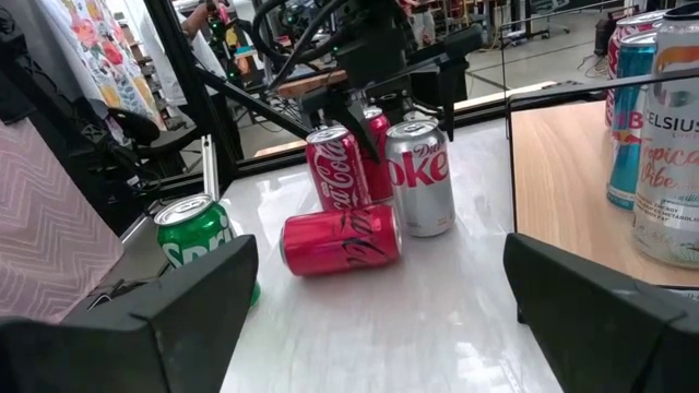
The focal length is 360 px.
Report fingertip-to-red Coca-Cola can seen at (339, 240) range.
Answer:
26.0 cm
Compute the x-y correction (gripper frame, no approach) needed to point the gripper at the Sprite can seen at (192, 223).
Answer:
left: 14.6 cm, down: 7.5 cm
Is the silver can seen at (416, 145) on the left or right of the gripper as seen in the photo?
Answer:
right
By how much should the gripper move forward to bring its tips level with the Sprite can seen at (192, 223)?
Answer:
18.8 cm
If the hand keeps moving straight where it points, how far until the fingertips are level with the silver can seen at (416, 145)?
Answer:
26.6 cm
